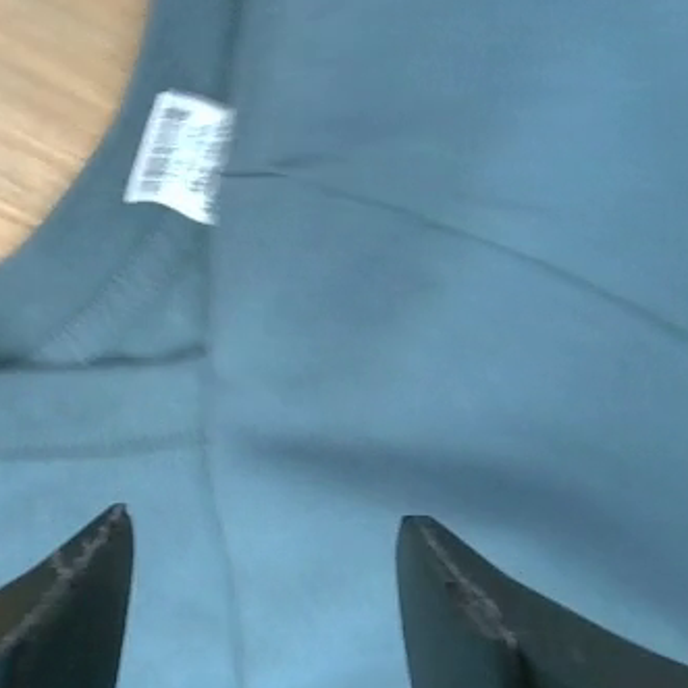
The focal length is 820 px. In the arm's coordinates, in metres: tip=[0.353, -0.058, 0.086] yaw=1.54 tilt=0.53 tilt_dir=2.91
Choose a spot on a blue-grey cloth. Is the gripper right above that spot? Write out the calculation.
Blue-grey cloth: pixel (570, 273)
Spot straight below the gripper: (242, 402)
Error right in the image ≈ 0.087 m
Error up in the image ≈ 0.033 m
Image right, in the arm's axes = (cos(yaw), sin(yaw)) = (cos(1.54), sin(1.54)) = (0.031, 1.000)
Image up, in the arm's axes = (-sin(yaw), cos(yaw)) = (-1.000, 0.031)
Move = error right · image right + error up · image up = 0.087 · (0.031, 1.000) + 0.033 · (-1.000, 0.031) = (-0.030, 0.088) m
Target = tip + move = (0.353, -0.058) + (-0.030, 0.088) = (0.323, 0.030) m
Distance to move = √((-0.030)² + 0.088²) = 0.093 m
Lined up (within 0.02 m)? 0.093 ≥ 0.02, so no
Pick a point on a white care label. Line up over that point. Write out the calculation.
White care label: pixel (188, 134)
Spot straight below the gripper: (242, 402)
Error right in the image ≈ -0.012 m
Error up in the image ≈ 0.068 m
Image right, in the arm's axes = (cos(yaw), sin(yaw)) = (cos(1.54), sin(1.54)) = (0.031, 1.000)
Image up, in the arm's axes = (-sin(yaw), cos(yaw)) = (-1.000, 0.031)
Move = error right · image right + error up · image up = -0.012 · (0.031, 1.000) + 0.068 · (-1.000, 0.031) = (-0.068, -0.010) m
Target = tip + move = (0.353, -0.058) + (-0.068, -0.010) = (0.285, -0.068) m
Distance to move = √((-0.068)² + (-0.010)²) = 0.069 m
Lined up before moving (within 0.02 m)? 0.069 ≥ 0.02, so no
